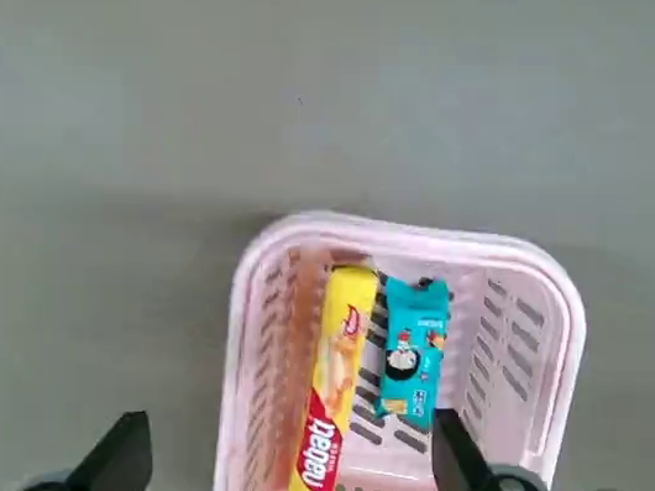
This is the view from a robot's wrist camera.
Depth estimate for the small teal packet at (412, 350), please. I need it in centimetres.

39.1 centimetres

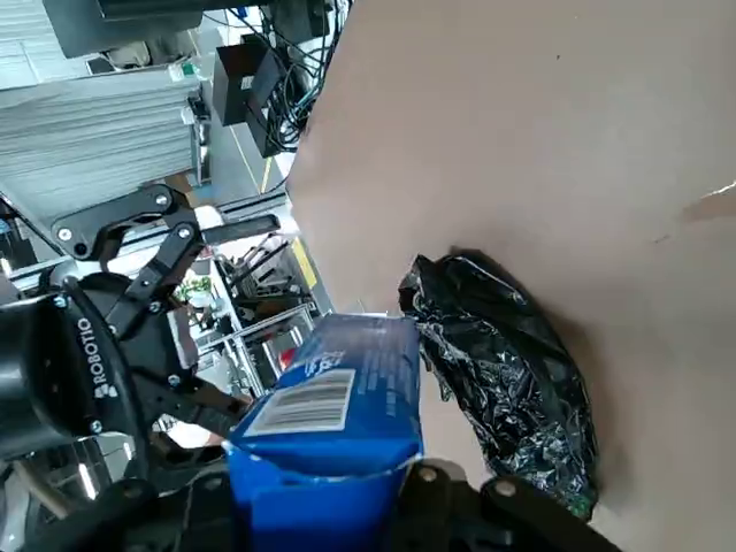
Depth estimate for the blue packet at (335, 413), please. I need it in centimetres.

11.0 centimetres

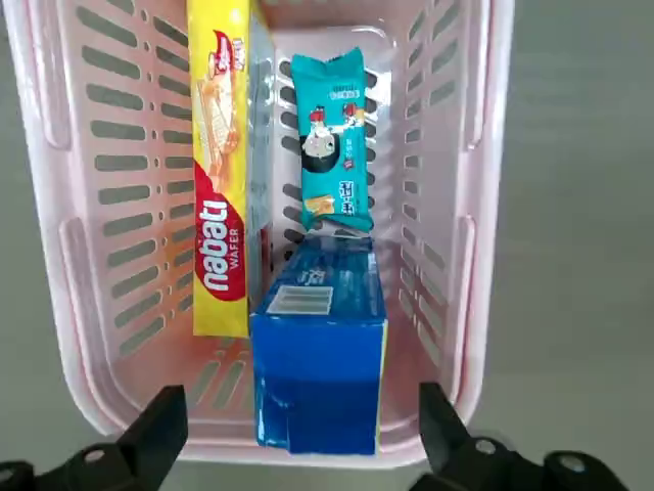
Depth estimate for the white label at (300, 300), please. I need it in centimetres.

17.3 centimetres

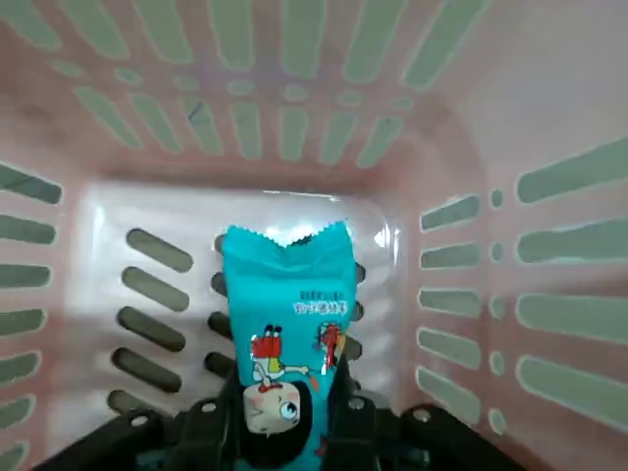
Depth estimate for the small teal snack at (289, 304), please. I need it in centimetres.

13.3 centimetres

